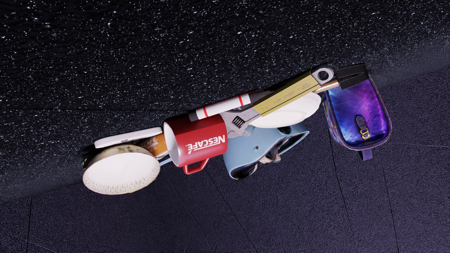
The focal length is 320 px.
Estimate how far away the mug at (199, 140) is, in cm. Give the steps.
Opposite edges: (165, 143), (227, 143)
Real size ~ 11.7 cm
Size in the image = 227 - 165 = 62 px
Depth = focal length * real size / size in the image = 320 * 11.7 / 62 = 60.4 cm
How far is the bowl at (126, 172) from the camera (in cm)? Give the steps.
Opposite edges: (82, 176), (159, 164)
Real size ~ 15.8 cm
Size in the image = sqrt((159 - 82)**2 + (176 - 164)**2) = 78 px
Depth = focal length * real size / size in the image = 320 * 15.8 / 78 = 64.8 cm
